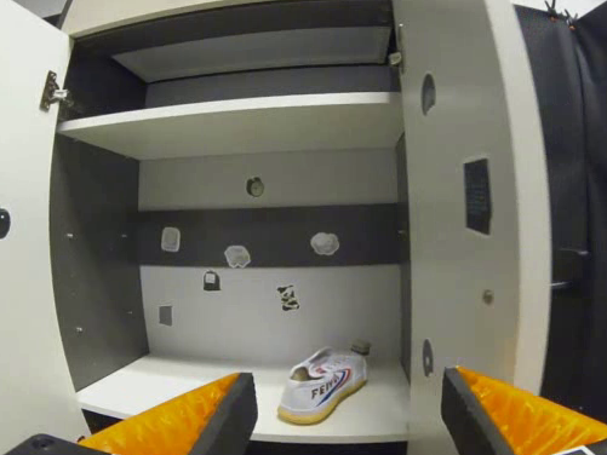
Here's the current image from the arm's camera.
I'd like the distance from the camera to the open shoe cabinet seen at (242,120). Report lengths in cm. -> 49.0
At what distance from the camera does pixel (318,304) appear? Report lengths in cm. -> 68.9
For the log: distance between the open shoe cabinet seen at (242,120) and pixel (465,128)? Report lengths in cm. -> 34.7
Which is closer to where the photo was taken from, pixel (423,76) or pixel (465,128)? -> pixel (465,128)
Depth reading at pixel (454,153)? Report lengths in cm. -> 23.0
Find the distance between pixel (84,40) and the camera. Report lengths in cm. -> 45.1
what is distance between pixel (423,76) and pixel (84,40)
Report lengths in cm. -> 49.2
